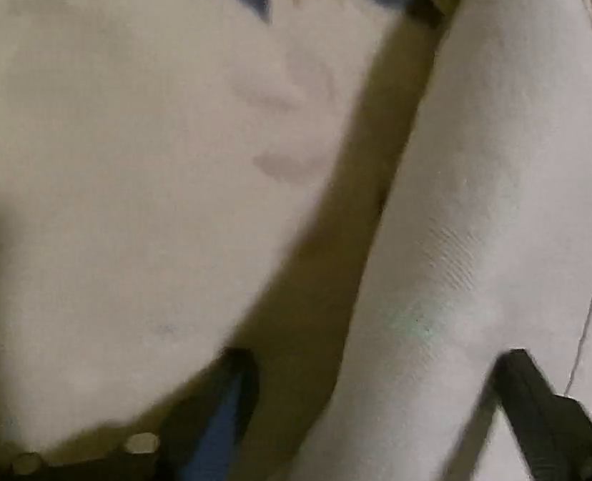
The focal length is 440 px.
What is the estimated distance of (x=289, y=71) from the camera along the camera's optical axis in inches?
4.29

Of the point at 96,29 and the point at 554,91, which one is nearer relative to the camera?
the point at 96,29

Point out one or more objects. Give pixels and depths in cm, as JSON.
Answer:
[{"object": "floral bedspread", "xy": [51, 76], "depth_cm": 7.9}, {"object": "white pants", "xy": [515, 197], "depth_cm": 10.9}]

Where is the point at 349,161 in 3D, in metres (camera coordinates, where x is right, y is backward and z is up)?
(0.014, -0.118, 0.022)

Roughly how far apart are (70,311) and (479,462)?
10.8 centimetres

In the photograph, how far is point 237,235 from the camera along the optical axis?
0.331 feet

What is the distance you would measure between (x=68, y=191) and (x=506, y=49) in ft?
0.41

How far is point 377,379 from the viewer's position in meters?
0.10

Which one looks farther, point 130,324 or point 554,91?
point 554,91

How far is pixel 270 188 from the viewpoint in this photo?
0.347ft

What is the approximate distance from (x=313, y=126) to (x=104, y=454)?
0.10 m

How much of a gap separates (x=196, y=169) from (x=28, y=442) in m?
0.07

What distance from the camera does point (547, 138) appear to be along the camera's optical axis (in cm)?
11.5

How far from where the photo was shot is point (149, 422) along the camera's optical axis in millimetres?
89

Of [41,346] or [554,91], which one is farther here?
[554,91]

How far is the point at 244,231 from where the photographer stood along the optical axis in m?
0.10

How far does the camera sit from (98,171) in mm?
85

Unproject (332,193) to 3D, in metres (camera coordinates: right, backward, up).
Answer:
(0.009, -0.115, 0.012)
